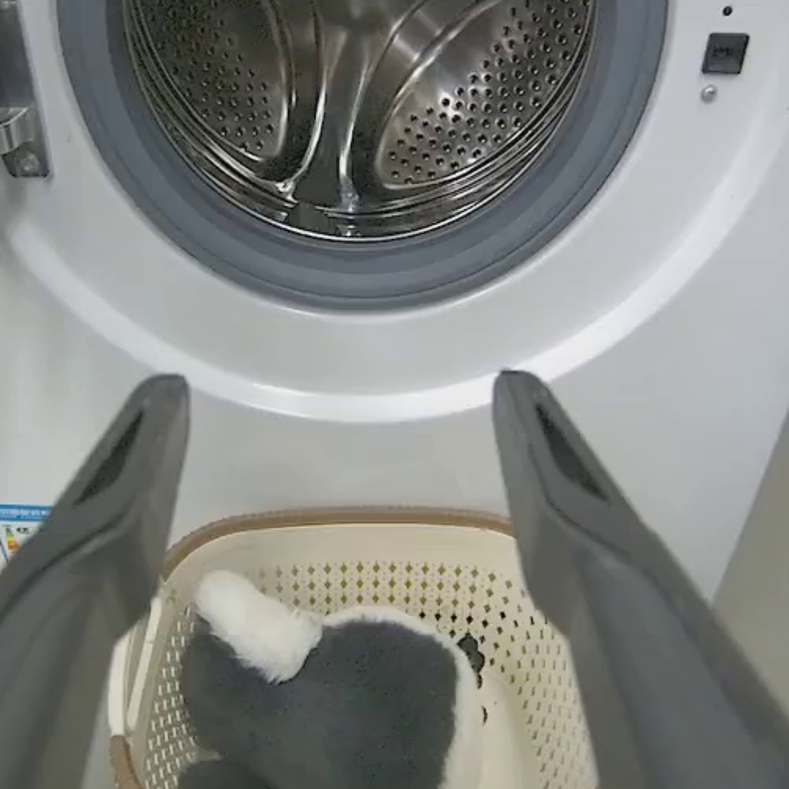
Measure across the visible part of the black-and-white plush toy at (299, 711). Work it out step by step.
Physical size ≈ 21.1 cm
Edges: (181, 687), (481, 748)
Apparent size = √((481 − 181)² + (748 − 687)²) = 306 px
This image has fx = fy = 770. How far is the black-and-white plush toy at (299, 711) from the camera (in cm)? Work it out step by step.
Distance from the camera = focal length × physical size / apparent size = 770 × 21.1 / 306 = 53.1 cm
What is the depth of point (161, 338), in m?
0.536
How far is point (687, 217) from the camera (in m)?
0.476
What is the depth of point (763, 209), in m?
0.453
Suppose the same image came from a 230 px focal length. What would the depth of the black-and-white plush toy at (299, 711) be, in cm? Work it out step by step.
Distance from the camera = focal length × physical size / apparent size = 230 × 21.1 / 306 = 15.9 cm
